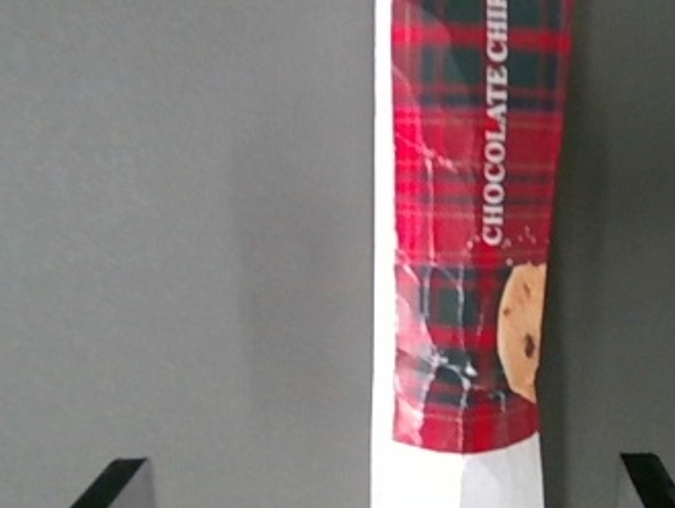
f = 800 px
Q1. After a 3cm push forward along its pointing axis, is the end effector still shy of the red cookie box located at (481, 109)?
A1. Nope.

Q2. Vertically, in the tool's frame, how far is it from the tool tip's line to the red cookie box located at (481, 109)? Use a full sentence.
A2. In the wrist camera image, the vertical offset of the red cookie box located at (481, 109) from the gripper's pointing line is 7.0cm up.

